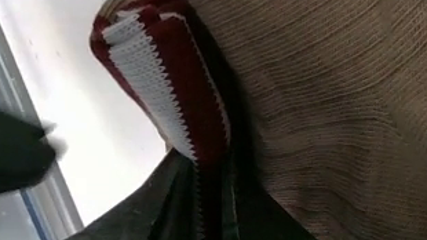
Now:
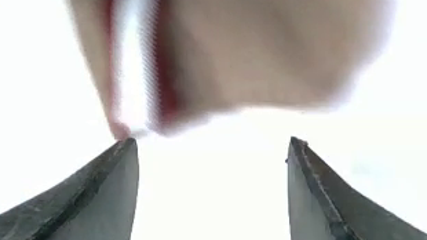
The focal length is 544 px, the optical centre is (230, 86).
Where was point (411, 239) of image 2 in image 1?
on the gripper
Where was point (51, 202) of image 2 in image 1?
on the gripper
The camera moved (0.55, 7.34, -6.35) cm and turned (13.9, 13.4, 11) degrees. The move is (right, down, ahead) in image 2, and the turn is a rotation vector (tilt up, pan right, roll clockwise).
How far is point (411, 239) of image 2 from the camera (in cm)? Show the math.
In image 1: it moves with the camera, so can't triangulate
Depth: about 8.2 cm
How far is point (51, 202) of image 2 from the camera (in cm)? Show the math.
In image 1: it moves with the camera, so can't triangulate
Depth: about 10.0 cm
